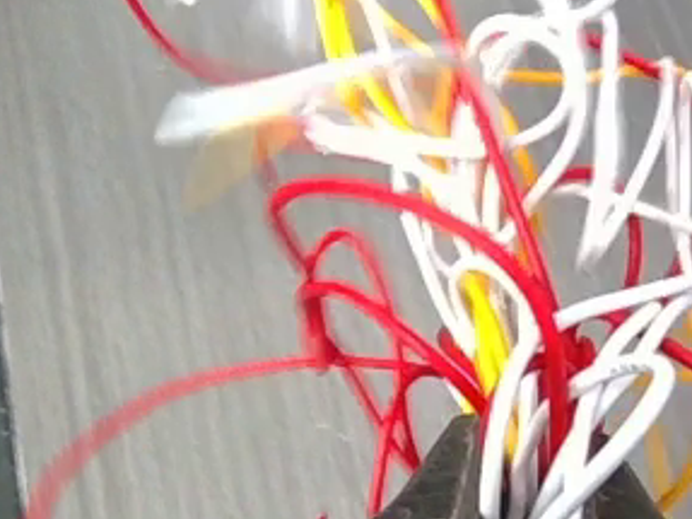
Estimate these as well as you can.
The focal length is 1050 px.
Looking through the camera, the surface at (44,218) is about 18 inches away.
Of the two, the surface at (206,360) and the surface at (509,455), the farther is the surface at (206,360).
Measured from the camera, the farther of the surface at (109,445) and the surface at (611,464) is the surface at (109,445).
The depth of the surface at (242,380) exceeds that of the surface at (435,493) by 11 inches.
